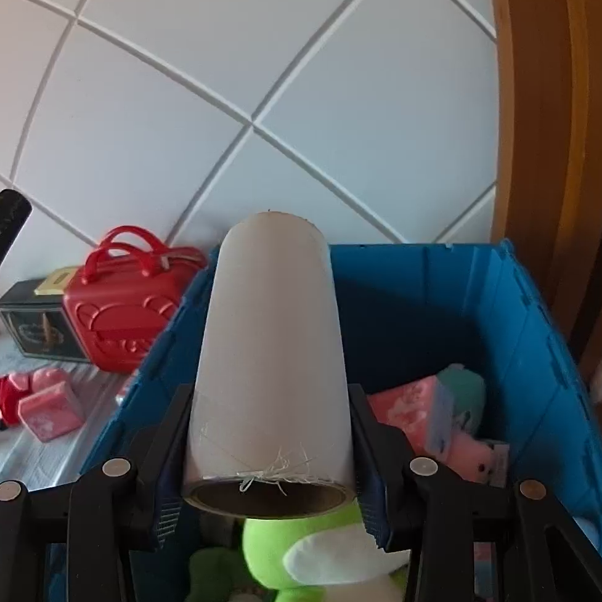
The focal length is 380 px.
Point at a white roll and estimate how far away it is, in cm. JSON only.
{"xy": [269, 426], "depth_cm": 8.4}
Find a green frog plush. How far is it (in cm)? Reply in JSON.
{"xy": [341, 589], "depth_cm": 17.2}
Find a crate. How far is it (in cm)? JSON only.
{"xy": [416, 309], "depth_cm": 50.9}
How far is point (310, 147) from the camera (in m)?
0.637
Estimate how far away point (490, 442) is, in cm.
34.8
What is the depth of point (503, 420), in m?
0.360
